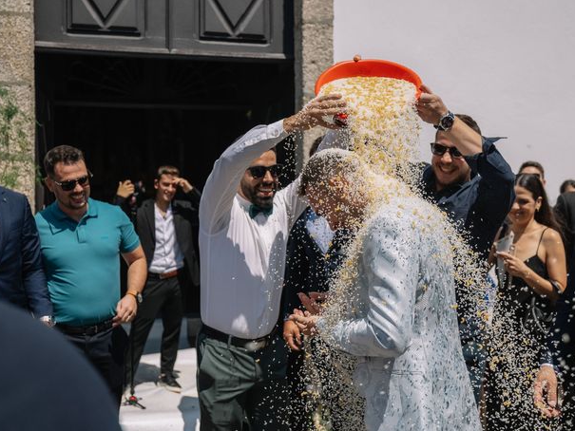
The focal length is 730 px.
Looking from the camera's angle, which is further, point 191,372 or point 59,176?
point 191,372

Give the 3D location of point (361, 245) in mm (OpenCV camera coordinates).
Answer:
(234, 94, 2298)

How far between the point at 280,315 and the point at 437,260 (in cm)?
128

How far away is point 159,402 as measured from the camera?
5.15 m

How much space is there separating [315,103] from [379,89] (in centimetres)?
37

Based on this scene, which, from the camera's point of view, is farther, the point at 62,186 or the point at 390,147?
the point at 62,186

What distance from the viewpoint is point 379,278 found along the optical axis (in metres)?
2.20

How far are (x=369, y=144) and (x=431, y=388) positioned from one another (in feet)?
3.07

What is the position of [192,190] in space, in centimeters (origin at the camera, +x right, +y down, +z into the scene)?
(-78, -21, 600)

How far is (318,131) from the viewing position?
5546 mm

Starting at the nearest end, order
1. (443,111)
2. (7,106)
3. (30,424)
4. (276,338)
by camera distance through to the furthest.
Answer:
(30,424) < (443,111) < (276,338) < (7,106)

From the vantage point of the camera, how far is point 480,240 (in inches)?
112

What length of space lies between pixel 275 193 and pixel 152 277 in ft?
8.44

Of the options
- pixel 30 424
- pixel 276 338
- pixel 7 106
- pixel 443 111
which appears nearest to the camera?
pixel 30 424

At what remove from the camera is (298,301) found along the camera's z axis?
336 centimetres

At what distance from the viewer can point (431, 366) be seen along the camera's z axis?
2256 mm

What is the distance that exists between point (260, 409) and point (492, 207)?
131 cm

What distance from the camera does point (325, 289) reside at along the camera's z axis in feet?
10.8

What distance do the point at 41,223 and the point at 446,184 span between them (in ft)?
6.31

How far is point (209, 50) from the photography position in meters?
5.70

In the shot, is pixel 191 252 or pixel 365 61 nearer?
pixel 365 61

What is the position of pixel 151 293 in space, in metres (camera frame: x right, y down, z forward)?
(-1.05, 0.60, 5.63)

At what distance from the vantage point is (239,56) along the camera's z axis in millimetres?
5730
